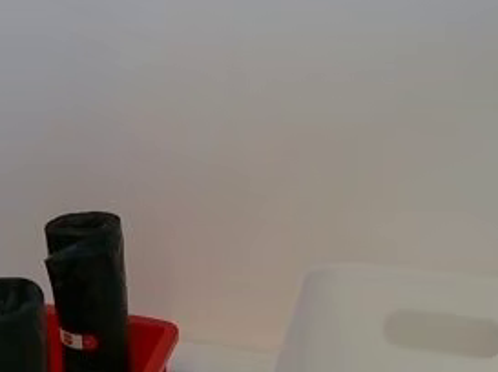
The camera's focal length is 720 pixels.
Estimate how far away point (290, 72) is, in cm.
51.9
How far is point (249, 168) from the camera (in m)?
0.555
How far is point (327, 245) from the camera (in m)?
0.560
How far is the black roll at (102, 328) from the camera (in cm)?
46.2
